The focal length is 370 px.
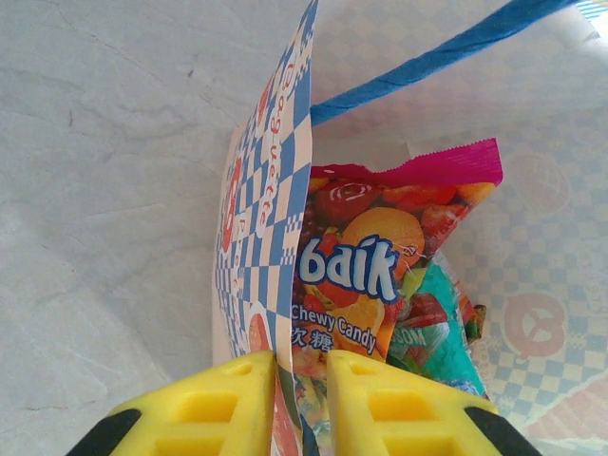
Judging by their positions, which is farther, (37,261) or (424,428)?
(37,261)

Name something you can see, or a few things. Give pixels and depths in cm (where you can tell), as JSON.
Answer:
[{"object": "matt blue cord handle", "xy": [447, 56]}, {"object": "candy packet", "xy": [380, 275], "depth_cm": 18.8}]

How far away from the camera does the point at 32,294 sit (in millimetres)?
289

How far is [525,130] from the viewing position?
0.823ft

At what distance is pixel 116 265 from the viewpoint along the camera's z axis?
313mm

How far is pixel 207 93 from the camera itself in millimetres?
360

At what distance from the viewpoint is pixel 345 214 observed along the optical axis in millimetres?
219

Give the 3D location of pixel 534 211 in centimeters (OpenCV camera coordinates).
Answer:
(18.3, -1.4, 28.7)

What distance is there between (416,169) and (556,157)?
0.372ft

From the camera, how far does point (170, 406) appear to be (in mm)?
65

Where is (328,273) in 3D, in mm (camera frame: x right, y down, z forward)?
(17, 25, 211)

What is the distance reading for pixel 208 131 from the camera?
356 millimetres

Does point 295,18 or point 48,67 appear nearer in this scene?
point 48,67

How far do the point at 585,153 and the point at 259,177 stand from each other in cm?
22.7

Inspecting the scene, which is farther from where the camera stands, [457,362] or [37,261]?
[37,261]

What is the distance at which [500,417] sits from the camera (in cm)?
6.0

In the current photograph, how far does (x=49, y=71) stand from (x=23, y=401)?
10.41 inches

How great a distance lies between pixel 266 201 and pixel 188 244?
0.801 ft
